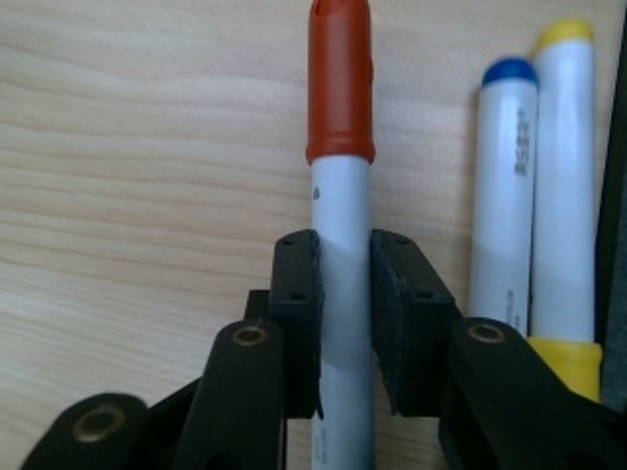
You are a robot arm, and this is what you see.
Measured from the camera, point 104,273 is 13 cm away.
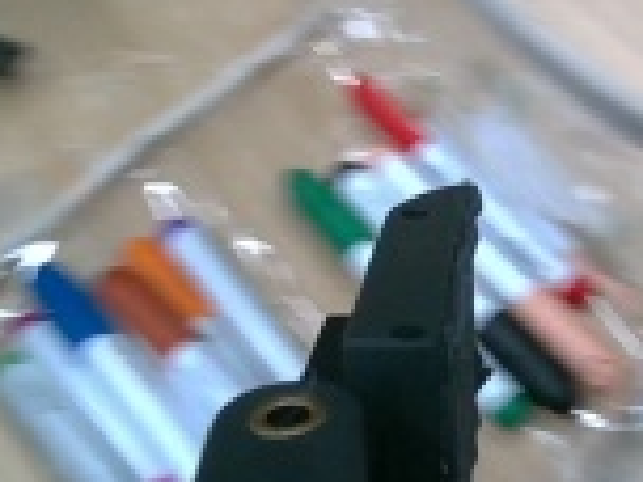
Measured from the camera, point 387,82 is 40 cm away.
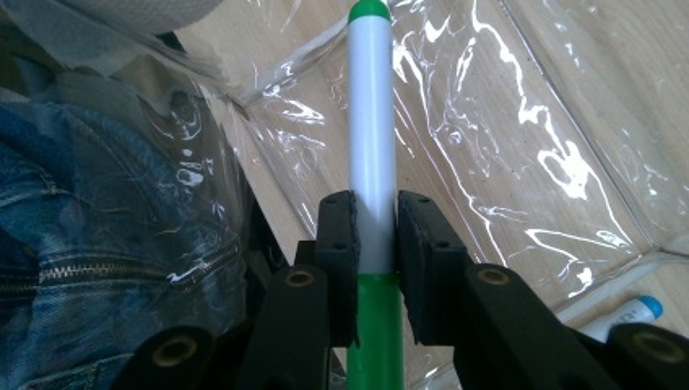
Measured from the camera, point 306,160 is 25 cm away.
